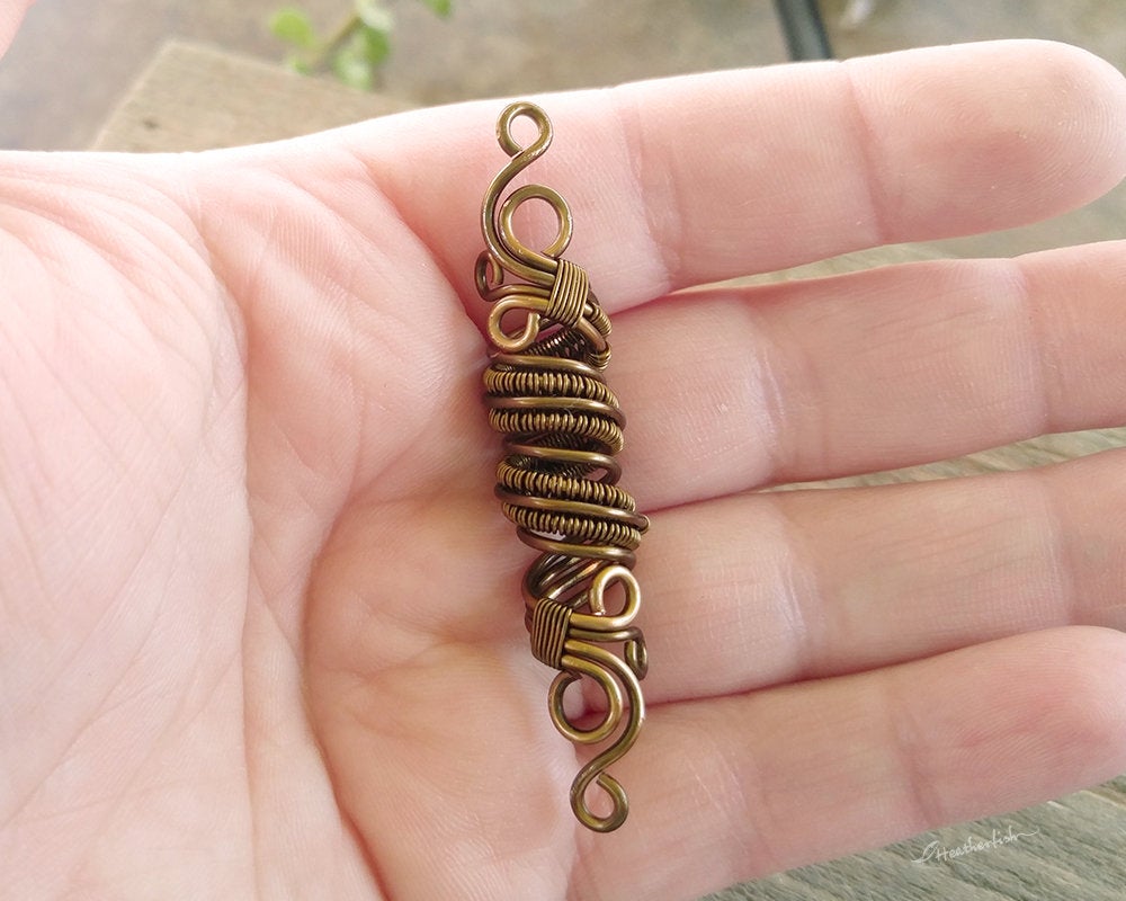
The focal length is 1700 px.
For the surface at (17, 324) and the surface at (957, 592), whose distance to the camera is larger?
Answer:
The surface at (957, 592) is further.
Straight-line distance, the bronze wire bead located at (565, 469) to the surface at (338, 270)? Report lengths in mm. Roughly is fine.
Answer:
My estimate is 31 millimetres.
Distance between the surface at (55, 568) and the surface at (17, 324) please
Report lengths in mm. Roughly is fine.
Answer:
Approximately 22 millimetres.
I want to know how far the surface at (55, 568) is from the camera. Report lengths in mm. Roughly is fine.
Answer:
Somewhere near 152 millimetres.
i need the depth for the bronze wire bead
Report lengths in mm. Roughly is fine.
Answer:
About 172 millimetres from the camera.
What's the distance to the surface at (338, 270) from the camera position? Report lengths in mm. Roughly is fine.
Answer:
The depth is 172 millimetres.
